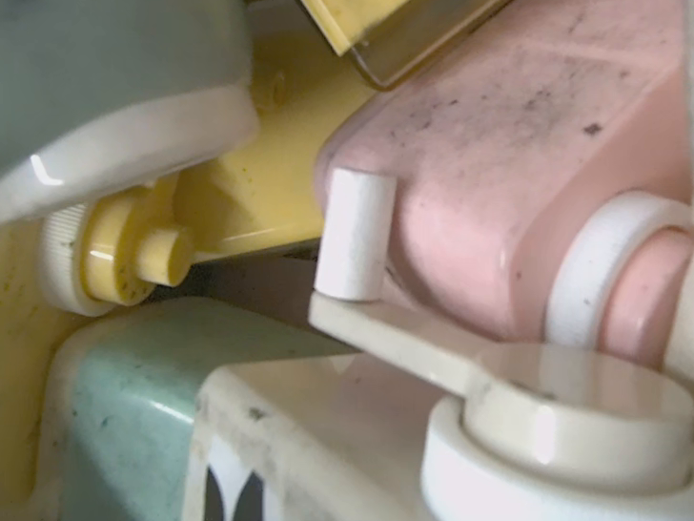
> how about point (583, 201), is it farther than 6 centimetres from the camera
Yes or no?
yes
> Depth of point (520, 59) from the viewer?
~10.7 centimetres
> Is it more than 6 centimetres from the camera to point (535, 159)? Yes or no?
yes
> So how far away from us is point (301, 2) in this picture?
~10.7 centimetres
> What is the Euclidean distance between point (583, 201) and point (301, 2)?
~5.6 centimetres
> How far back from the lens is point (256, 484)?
~9.6 centimetres
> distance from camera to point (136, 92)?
~9.7 centimetres
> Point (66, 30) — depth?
~9.2 centimetres
